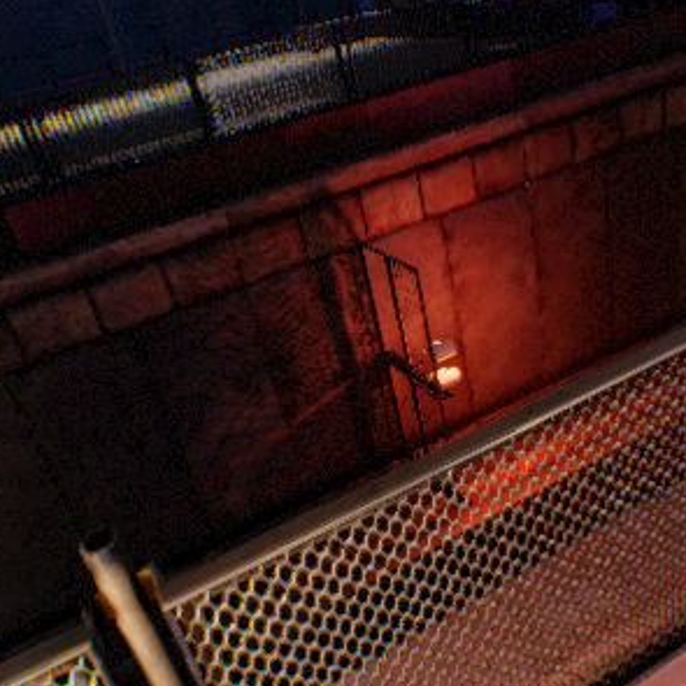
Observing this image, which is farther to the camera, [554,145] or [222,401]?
[554,145]

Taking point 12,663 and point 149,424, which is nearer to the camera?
point 12,663

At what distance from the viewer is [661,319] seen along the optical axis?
17695 millimetres

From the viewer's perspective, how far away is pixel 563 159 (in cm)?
1485

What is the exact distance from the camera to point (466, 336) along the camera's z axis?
15345 millimetres

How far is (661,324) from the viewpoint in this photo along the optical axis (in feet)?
58.2

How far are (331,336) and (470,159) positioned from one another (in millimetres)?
4227

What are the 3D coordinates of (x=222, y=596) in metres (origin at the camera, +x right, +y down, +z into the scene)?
(-2.12, 4.56, 13.38)

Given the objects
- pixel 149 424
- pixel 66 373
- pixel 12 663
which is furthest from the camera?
pixel 149 424

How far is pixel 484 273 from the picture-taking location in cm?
1502

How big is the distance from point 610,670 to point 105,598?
62.9 inches

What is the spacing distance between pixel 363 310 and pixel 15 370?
5996mm

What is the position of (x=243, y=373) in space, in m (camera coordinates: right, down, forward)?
(-1.75, 0.56, 13.50)

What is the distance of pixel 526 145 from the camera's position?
14.4m

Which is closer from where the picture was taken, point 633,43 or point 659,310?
point 633,43

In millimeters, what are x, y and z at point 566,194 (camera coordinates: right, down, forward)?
(4657, -3060, 15206)

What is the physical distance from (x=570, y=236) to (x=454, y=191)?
3.23m

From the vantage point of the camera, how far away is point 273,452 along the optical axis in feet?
46.9

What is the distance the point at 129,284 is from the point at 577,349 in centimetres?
1004

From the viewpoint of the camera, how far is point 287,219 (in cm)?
1285

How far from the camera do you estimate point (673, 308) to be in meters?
17.7

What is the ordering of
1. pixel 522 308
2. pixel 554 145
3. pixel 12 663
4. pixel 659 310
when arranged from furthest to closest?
pixel 659 310, pixel 522 308, pixel 554 145, pixel 12 663

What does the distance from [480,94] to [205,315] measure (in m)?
6.47
